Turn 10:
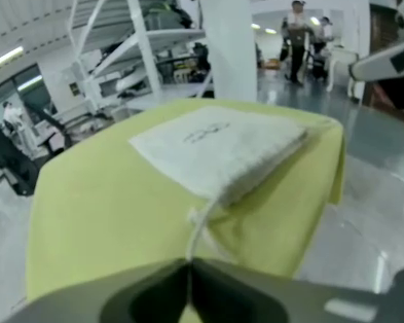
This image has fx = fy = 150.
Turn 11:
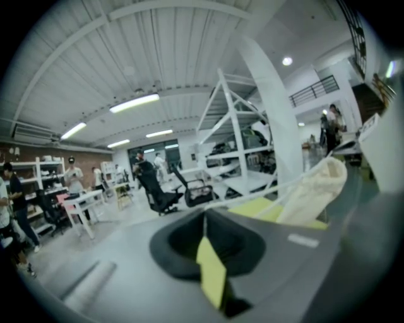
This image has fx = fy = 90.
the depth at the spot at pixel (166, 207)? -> Around 1347 millimetres
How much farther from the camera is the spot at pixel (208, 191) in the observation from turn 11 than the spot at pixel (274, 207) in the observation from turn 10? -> 1326 millimetres
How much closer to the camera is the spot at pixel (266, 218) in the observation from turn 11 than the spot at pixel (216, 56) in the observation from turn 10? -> 529 millimetres
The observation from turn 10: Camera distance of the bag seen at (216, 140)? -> Around 254 millimetres
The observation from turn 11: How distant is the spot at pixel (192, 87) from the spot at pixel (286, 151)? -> Around 2493 millimetres
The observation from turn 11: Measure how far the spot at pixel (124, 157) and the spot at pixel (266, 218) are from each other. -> Around 5532 millimetres
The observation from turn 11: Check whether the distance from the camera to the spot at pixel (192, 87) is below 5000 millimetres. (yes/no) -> Yes
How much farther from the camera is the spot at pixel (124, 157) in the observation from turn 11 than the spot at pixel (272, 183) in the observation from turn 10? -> 3749 millimetres
